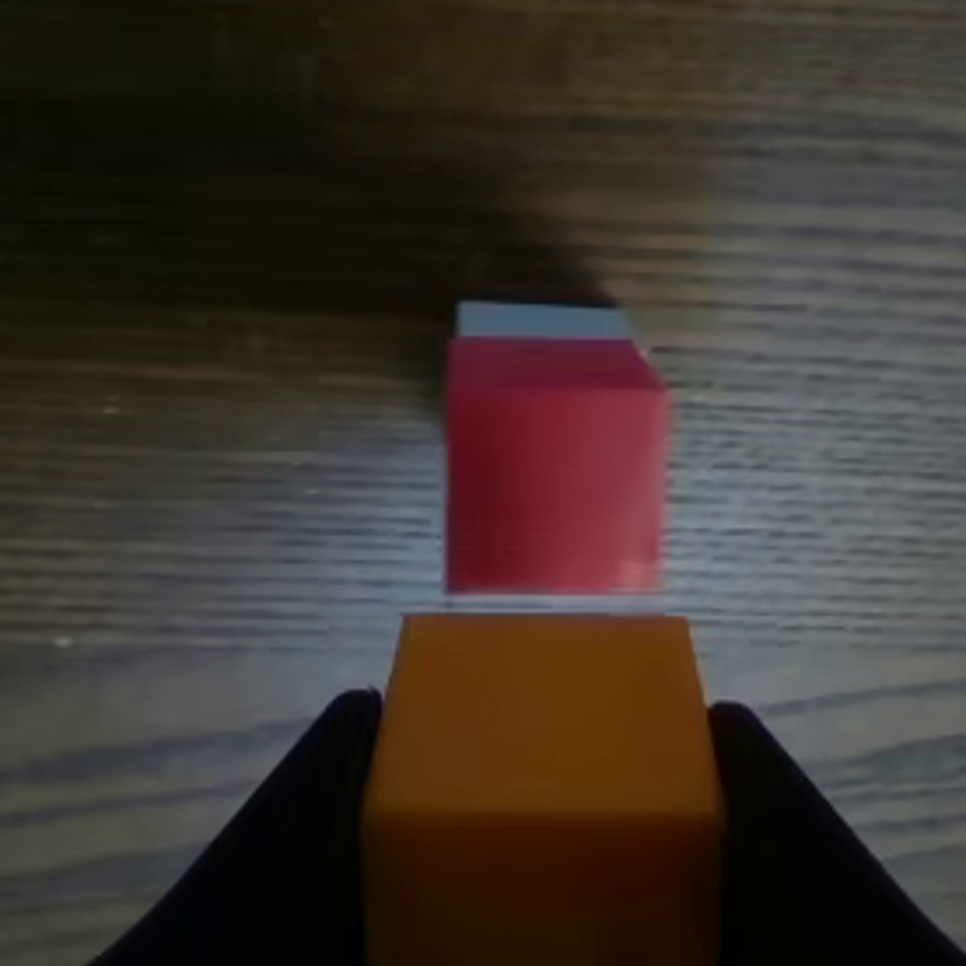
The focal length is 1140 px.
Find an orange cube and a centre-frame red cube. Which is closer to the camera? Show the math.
Orange cube: at (537, 796), depth ≈ 8.1 cm
Centre-frame red cube: at (554, 463), depth ≈ 12.7 cm
Compare the depths: 8.1 < 12.7
Answer: orange cube
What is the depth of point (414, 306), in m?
0.18
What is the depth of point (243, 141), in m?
0.17
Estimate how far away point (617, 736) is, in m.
0.09
